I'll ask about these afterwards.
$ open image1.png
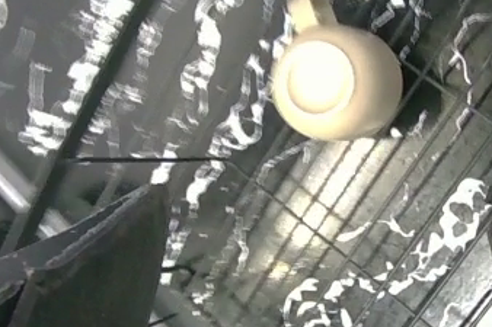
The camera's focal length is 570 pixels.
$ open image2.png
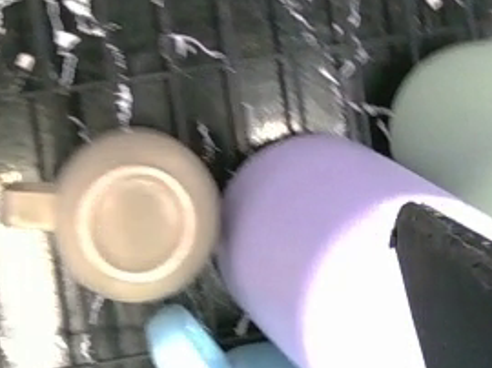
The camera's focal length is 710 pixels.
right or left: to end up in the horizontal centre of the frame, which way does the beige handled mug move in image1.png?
left

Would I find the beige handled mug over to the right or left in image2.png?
left

